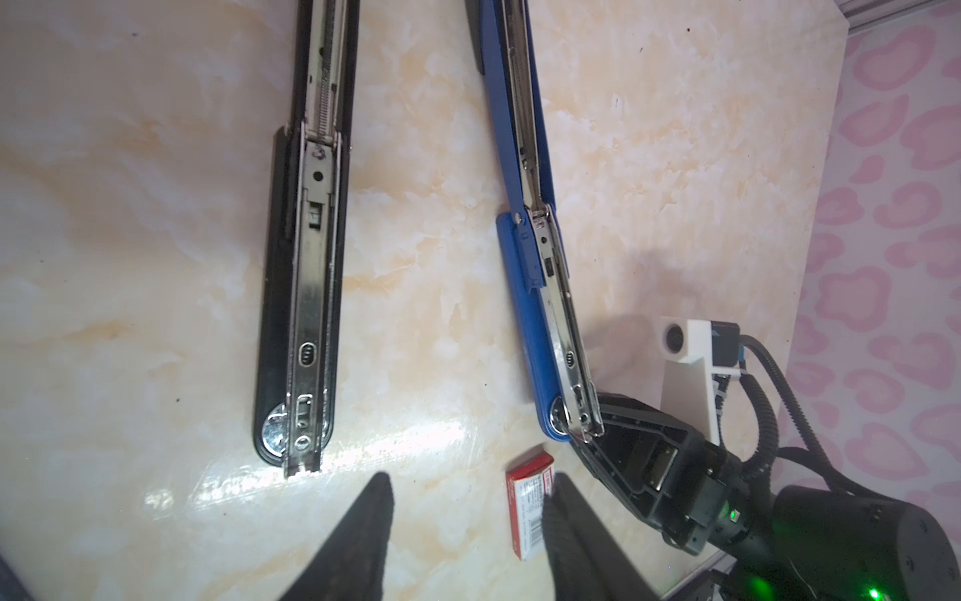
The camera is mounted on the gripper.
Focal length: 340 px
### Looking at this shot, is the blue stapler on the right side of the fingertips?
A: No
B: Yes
B

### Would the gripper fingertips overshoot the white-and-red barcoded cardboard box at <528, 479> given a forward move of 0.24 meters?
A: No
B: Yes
B

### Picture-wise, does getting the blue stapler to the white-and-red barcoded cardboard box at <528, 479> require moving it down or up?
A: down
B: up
A

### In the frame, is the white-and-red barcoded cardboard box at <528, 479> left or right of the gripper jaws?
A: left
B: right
B

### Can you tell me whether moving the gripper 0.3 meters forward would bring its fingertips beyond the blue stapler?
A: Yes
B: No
A

